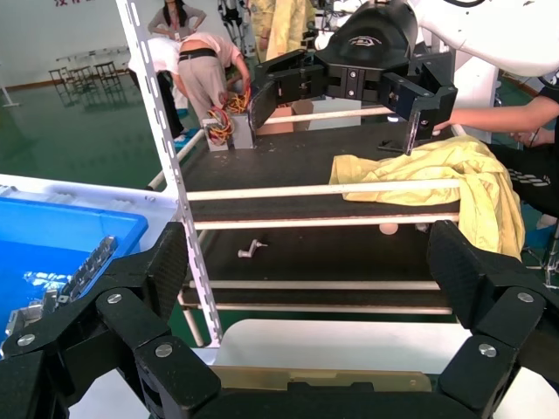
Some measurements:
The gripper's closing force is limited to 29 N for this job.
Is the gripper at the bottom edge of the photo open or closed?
It is open.

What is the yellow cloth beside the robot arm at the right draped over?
It is draped over the pale rails above the dark surface.

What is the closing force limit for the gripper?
The closing force limit is 29 N.

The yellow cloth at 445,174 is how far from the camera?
111 cm

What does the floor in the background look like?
It is a smooth, shiny green indoor floor.

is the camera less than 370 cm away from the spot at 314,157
yep

